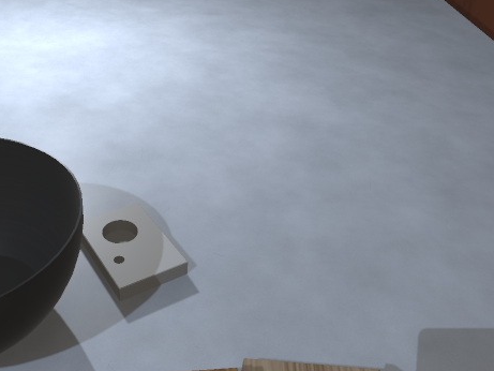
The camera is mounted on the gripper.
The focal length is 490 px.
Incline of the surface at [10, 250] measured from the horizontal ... 50 deg
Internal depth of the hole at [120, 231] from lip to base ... 1 cm
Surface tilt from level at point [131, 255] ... 0 deg
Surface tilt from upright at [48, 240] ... 33 deg
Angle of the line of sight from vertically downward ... 55 deg
